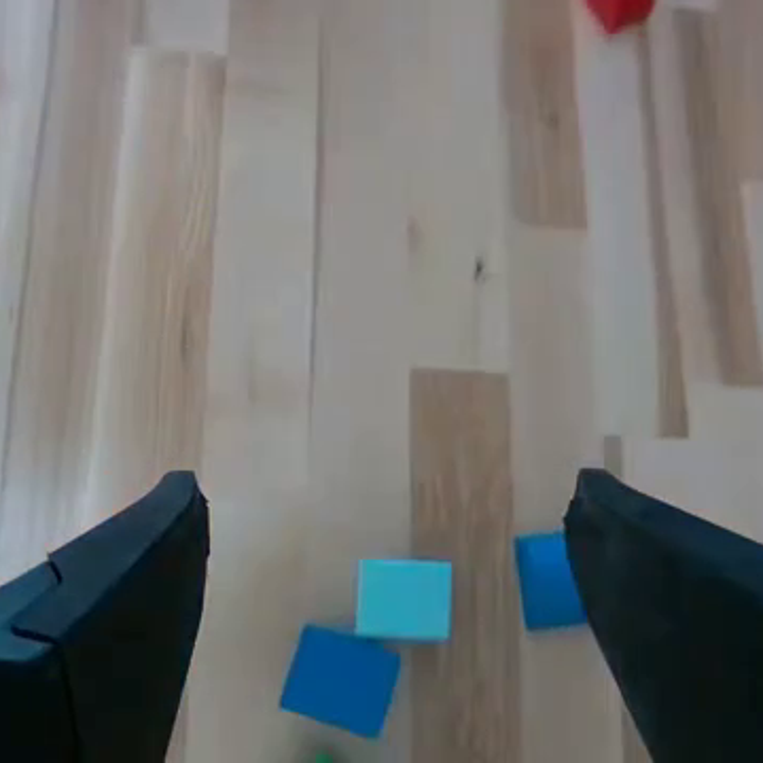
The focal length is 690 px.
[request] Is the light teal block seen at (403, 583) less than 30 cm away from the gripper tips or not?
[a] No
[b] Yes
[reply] [b] Yes
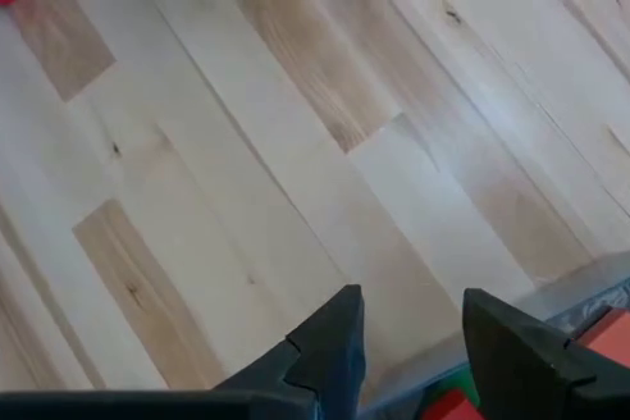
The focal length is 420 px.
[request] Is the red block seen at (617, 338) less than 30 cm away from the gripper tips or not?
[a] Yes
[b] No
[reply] [a] Yes
